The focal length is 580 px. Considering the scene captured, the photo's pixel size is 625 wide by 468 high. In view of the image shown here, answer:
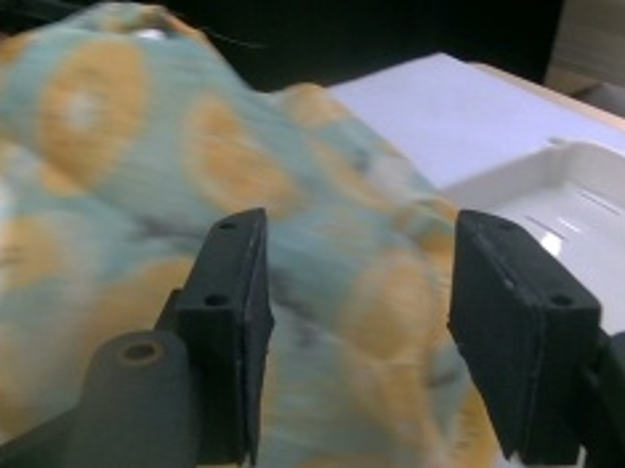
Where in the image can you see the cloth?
(134, 155)

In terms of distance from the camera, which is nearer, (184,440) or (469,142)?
(184,440)

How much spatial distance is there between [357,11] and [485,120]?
994 mm

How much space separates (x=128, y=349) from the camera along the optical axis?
0.227 ft

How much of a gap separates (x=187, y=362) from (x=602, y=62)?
1.805m

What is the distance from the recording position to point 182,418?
0.193 ft

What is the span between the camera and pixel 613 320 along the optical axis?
0.325 m

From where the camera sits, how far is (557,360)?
0.073 metres

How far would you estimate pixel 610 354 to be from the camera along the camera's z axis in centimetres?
6.8

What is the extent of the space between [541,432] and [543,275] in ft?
0.068

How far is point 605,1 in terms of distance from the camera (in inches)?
60.26

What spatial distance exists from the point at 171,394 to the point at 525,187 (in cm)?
40.8

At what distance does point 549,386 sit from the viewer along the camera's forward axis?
2.92 inches

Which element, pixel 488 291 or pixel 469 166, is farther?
pixel 469 166

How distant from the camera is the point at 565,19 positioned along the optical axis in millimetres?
1647

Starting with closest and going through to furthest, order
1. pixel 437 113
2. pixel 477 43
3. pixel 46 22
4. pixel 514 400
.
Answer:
pixel 514 400 → pixel 46 22 → pixel 437 113 → pixel 477 43

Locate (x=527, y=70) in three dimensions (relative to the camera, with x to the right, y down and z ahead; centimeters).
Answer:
(53.3, -40.5, 141.9)

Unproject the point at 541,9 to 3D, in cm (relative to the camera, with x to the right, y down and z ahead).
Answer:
(52.9, -52.0, 132.0)
